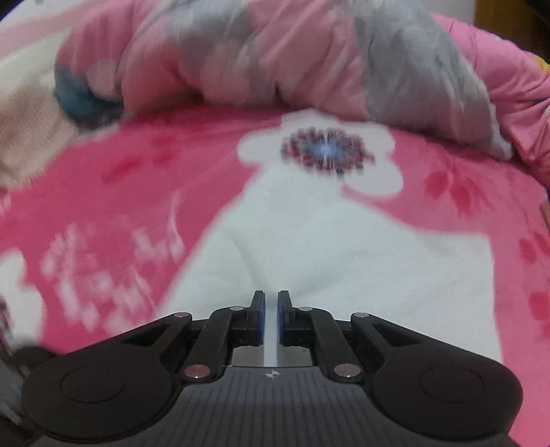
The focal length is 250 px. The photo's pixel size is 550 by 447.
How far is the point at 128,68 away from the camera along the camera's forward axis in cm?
34.4

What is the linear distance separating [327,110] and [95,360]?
44.8cm

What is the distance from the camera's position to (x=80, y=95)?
42.8cm

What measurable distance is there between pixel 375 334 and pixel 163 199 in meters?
0.26

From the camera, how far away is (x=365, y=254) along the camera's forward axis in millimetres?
190

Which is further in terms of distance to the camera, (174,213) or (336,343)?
(174,213)

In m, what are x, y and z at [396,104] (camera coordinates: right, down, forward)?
(0.199, -0.211, 0.338)

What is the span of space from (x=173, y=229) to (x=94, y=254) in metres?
0.09

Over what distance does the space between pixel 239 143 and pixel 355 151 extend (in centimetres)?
16.9

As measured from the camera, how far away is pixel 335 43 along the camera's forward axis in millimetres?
309

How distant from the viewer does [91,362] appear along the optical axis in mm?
48

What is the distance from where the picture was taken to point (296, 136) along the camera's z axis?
0.37 m

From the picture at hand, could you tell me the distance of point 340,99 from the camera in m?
0.37

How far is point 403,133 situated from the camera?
1.194 ft

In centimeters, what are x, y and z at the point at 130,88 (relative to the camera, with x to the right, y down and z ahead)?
(-28.2, -29.1, 39.0)

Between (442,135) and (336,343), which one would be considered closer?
(336,343)

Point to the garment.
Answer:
[343, 261]

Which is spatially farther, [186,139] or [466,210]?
[186,139]
